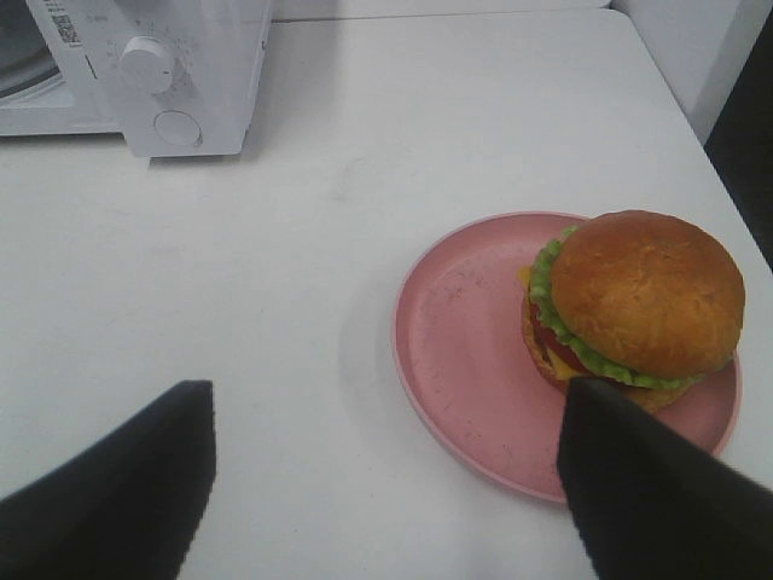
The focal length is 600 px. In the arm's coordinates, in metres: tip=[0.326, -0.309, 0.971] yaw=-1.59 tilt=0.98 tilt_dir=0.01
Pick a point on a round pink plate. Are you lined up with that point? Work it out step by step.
Round pink plate: pixel (465, 351)
Where the gripper would land if it went straight down: below the picture
Offset right in the picture ≈ 0.049 m
Offset up in the picture ≈ 0.138 m
Picture right, in the arm's axes = (cos(yaw), sin(yaw)) = (cos(-1.59), sin(-1.59)) = (-0.019, -1.000)
Picture up, in the arm's axes = (-sin(yaw), cos(yaw)) = (1.000, -0.019)
Move = offset right × picture right + offset up × picture up = 0.049 × (-0.019, -1.000) + 0.138 × (1.000, -0.019) = (0.137, -0.052) m
Target = tip + move = (0.326, -0.309) + (0.137, -0.052) = (0.463, -0.361) m
Distance to move = √(0.137² + (-0.052)²) = 0.147 m
Lined up (within 0.02 m)? 0.147 ≥ 0.02, so no
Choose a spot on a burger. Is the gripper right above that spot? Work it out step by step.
Burger: pixel (634, 303)
Where the gripper would land if it went straight down: below the picture
Offset right in the picture ≈ 0.117 m
Offset up in the picture ≈ 0.106 m
Picture right, in the arm's axes = (cos(yaw), sin(yaw)) = (cos(-1.59), sin(-1.59)) = (-0.019, -1.000)
Picture up, in the arm's axes = (-sin(yaw), cos(yaw)) = (1.000, -0.019)
Move = offset right × picture right + offset up × picture up = 0.117 × (-0.019, -1.000) + 0.106 × (1.000, -0.019) = (0.104, -0.119) m
Target = tip + move = (0.326, -0.309) + (0.104, -0.119) = (0.430, -0.428) m
Distance to move = √(0.104² + (-0.119)²) = 0.158 m
Lined up (within 0.02 m)? 0.158 ≥ 0.02, so no
